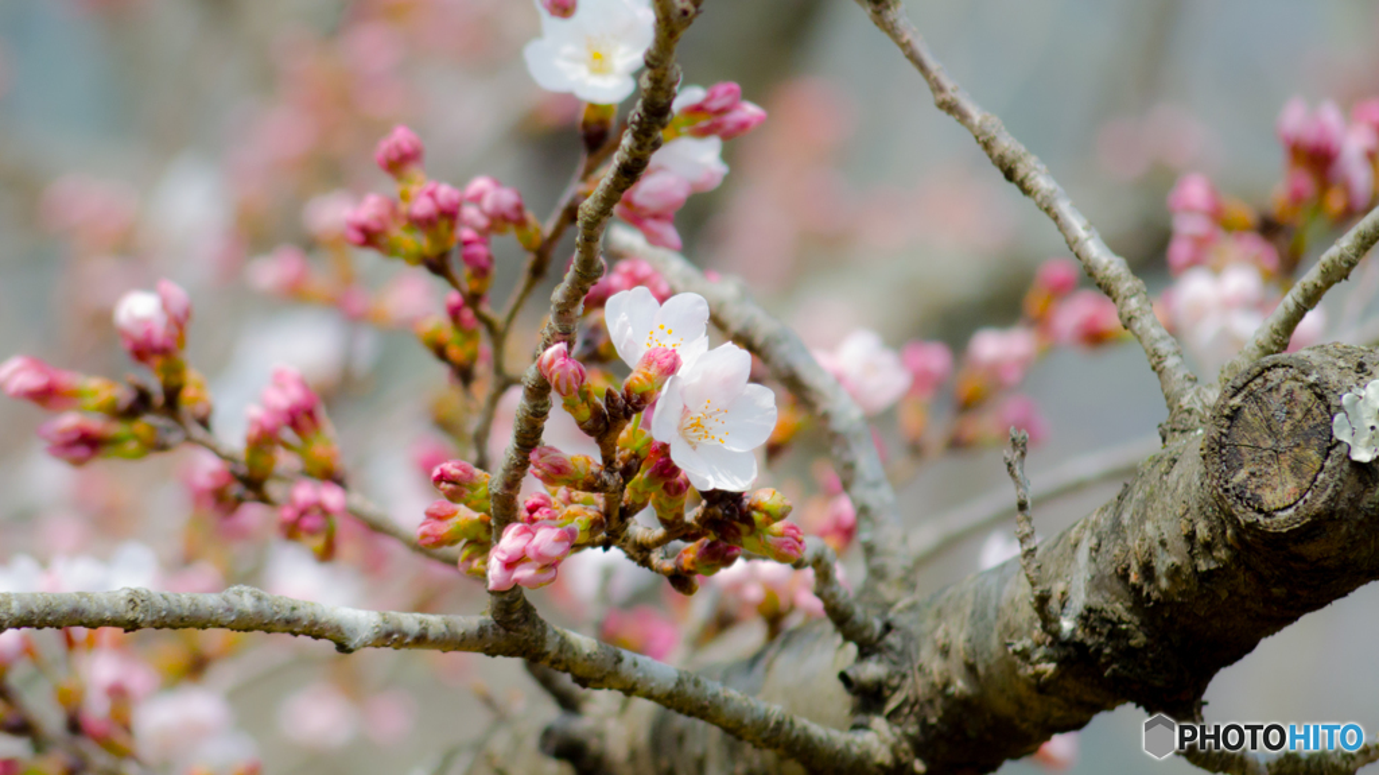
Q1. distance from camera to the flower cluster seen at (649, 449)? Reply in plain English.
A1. The distance from the camera to the flower cluster seen at (649, 449) is 23 centimeters.

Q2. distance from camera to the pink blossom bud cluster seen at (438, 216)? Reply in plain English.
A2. The distance from the camera to the pink blossom bud cluster seen at (438, 216) is 30 centimeters.

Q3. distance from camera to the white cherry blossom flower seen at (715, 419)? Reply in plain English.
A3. The distance from the camera to the white cherry blossom flower seen at (715, 419) is 23 centimeters.

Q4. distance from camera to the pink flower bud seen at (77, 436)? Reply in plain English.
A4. The distance from the camera to the pink flower bud seen at (77, 436) is 31 centimeters.

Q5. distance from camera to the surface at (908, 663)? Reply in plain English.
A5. The distance from the camera to the surface at (908, 663) is 28 centimeters.

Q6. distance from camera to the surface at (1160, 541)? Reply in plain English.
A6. The distance from the camera to the surface at (1160, 541) is 22 centimeters.

